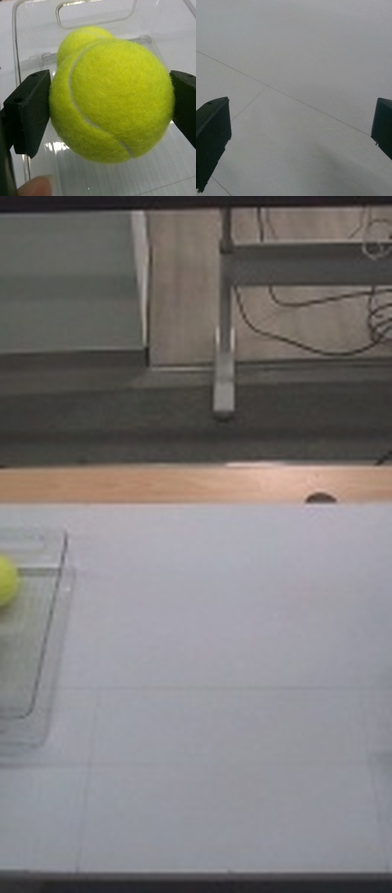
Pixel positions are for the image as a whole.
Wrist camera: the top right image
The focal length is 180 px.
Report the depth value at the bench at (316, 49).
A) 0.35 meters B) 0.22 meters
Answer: B)
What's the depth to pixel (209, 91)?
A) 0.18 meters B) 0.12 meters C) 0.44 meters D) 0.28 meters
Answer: A)
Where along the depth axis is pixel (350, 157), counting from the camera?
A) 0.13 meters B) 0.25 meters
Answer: A)
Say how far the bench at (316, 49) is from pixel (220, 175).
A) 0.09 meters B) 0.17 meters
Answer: B)
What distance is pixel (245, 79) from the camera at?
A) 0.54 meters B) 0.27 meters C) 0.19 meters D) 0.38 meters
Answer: C)
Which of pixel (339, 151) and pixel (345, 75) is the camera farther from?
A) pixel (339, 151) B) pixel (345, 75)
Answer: B)
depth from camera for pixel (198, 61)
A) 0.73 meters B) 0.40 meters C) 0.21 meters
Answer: C)
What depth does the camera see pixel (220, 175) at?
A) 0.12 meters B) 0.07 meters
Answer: A)
